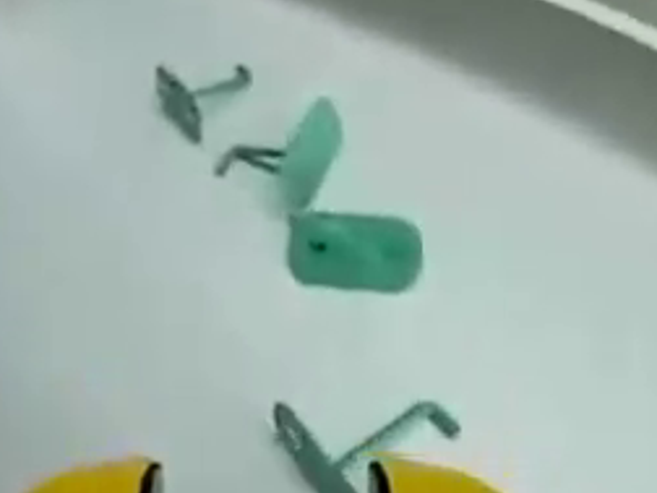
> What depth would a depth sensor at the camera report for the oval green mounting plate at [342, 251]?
Looking through the camera, the oval green mounting plate at [342, 251] is about 17.7 cm away.
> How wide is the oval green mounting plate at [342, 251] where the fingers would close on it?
A grasp on the oval green mounting plate at [342, 251] requires a jaw opening of about 2.4 cm.
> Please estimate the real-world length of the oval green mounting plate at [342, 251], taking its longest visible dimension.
The longest measurement of the oval green mounting plate at [342, 251] is around 4.4 cm.
